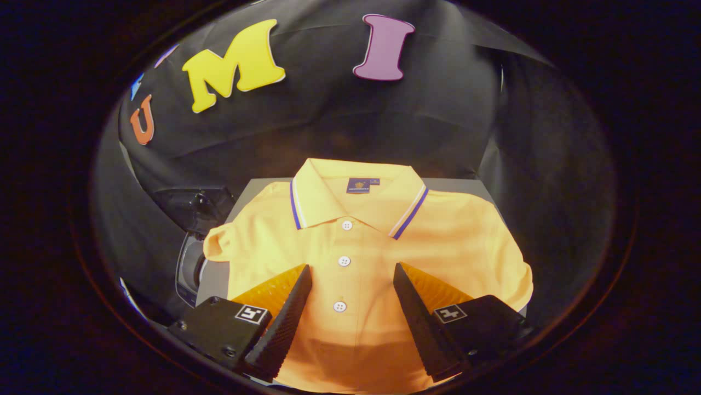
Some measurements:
How much extra distance from the camera does the spot at pixel [333, 91] have compared with the spot at pixel [253, 182]? Tell me briefly.
Answer:
Approximately 14.6 centimeters.
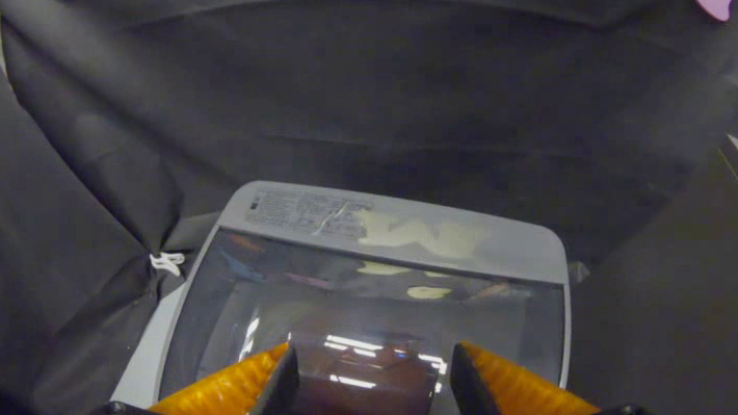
How much extra distance from the camera does the spot at pixel [422, 187] have compared with the spot at pixel [262, 235]? Tell me briefly.
Answer:
Approximately 44.7 centimeters.
